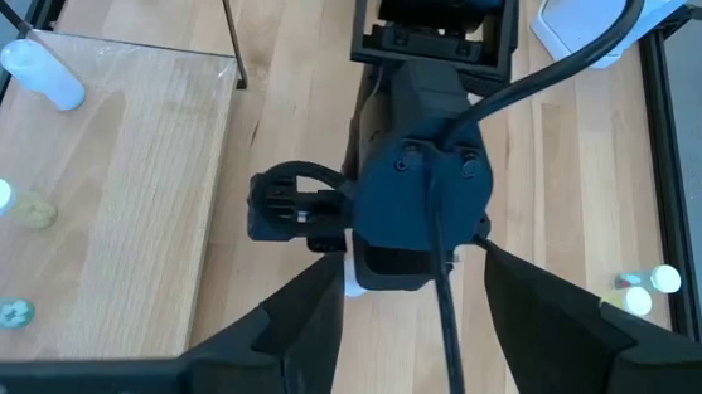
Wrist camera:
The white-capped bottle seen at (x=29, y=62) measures 3 centimetres across.
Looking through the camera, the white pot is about 45 centimetres away.
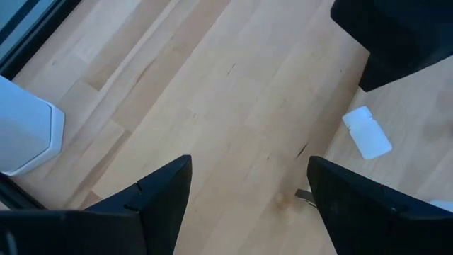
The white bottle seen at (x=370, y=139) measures 3 centimetres across.
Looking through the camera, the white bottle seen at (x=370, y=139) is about 28 centimetres away.
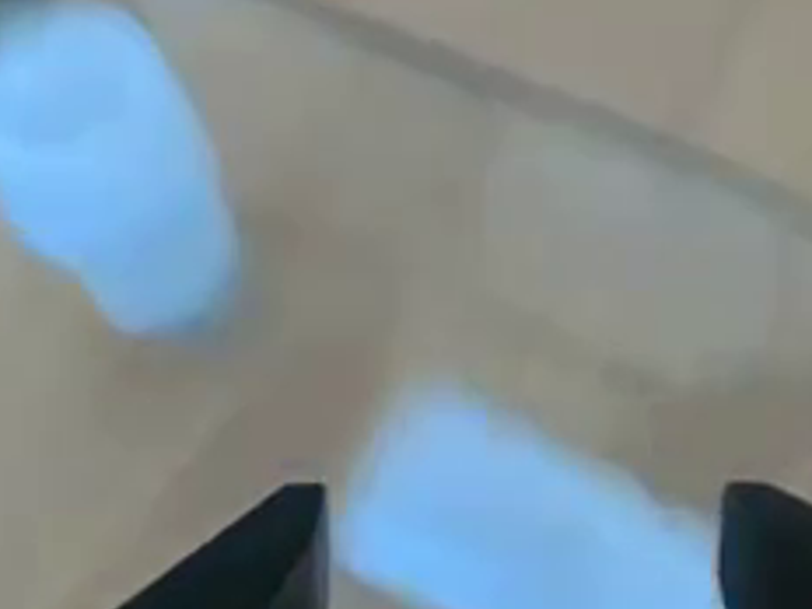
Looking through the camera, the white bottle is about 16 centimetres away.
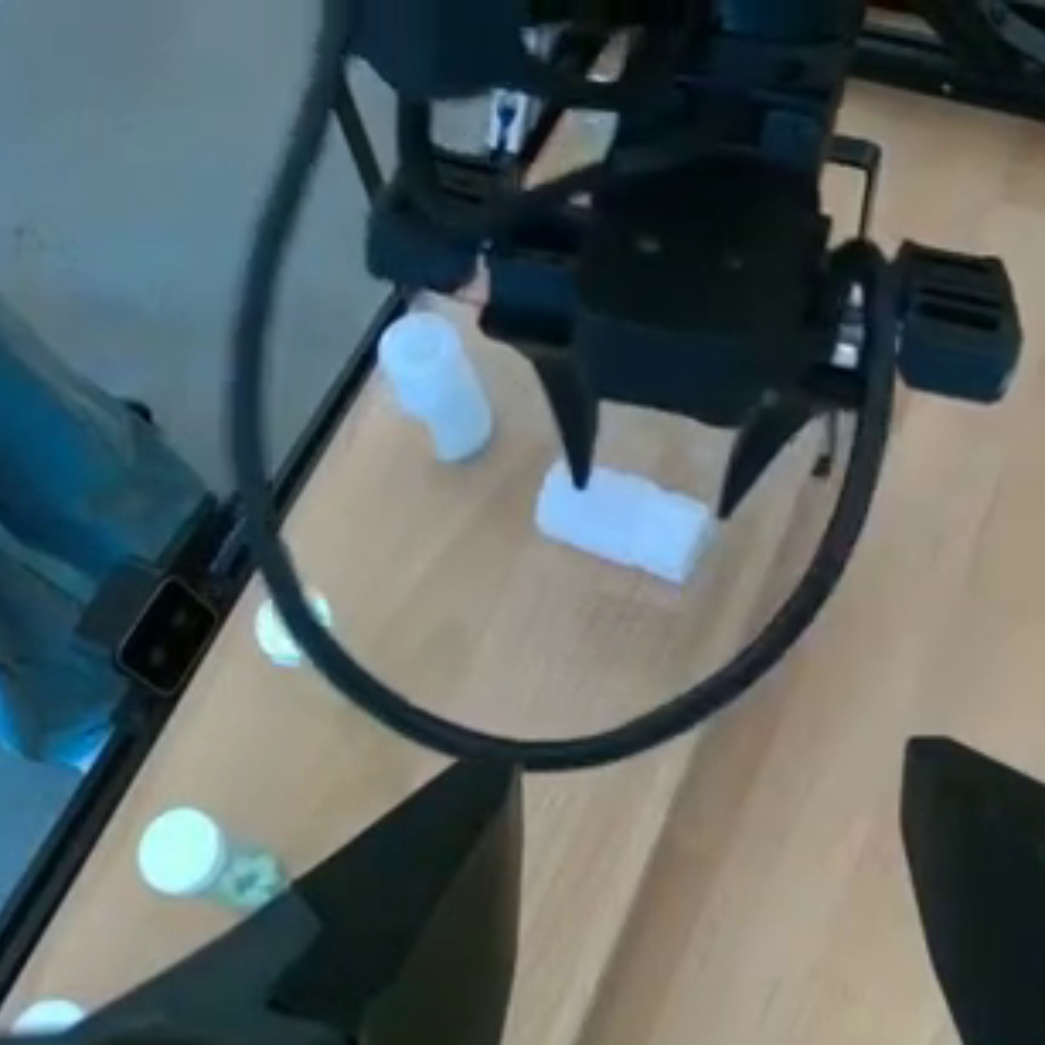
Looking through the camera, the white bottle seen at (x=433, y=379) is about 42 centimetres away.
